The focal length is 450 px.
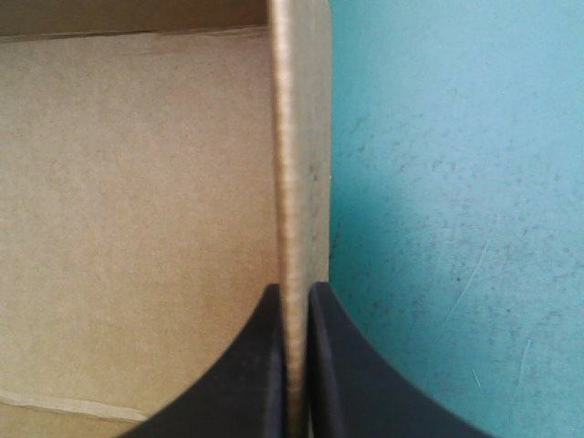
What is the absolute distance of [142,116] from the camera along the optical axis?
191 millimetres

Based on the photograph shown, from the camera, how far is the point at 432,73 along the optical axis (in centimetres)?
30.7

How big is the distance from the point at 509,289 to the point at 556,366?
0.046m

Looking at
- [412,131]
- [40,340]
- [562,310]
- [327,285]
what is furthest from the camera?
[412,131]

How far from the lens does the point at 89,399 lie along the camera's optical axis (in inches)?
8.29

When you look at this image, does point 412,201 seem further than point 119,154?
Yes

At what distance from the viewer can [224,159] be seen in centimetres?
18.7

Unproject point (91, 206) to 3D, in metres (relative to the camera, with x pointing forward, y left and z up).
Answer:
(0.200, 0.088, -0.004)

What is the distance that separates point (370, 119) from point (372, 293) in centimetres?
11.8

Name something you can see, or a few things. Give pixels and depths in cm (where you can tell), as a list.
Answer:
- cover [306,146]
- tray floor [138,229]: 19.7 cm

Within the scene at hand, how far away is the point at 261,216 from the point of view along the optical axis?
7.35 inches

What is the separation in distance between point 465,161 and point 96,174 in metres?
0.216

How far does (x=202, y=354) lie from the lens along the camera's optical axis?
197mm

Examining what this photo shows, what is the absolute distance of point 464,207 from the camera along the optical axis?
0.283 m

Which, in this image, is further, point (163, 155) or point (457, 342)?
point (457, 342)

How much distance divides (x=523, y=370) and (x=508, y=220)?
8.5 cm

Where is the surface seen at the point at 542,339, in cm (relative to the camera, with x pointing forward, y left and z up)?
(25.5, -14.1, -8.0)

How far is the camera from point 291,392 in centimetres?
9.5
